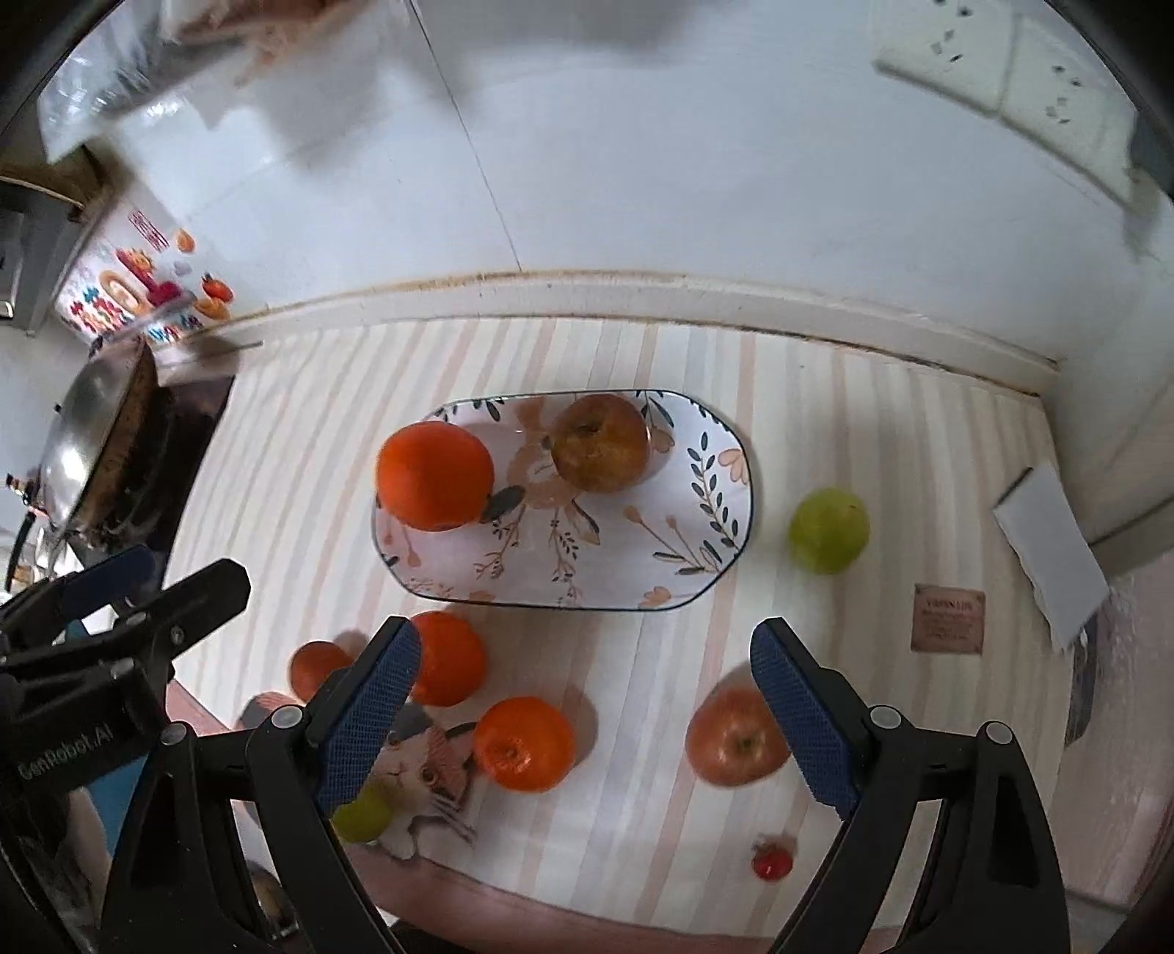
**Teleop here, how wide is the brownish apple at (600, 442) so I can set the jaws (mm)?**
That'd be about 63 mm.

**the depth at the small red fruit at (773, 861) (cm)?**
Looks like 19.7 cm.

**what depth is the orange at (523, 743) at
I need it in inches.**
I'd estimate 9.1 in.

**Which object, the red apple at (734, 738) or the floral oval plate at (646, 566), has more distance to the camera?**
The floral oval plate is deeper.

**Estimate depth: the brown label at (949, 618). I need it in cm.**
The camera is 24.3 cm from the brown label at (949, 618).

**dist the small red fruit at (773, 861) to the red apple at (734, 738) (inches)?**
Roughly 4.4 in in a straight line.

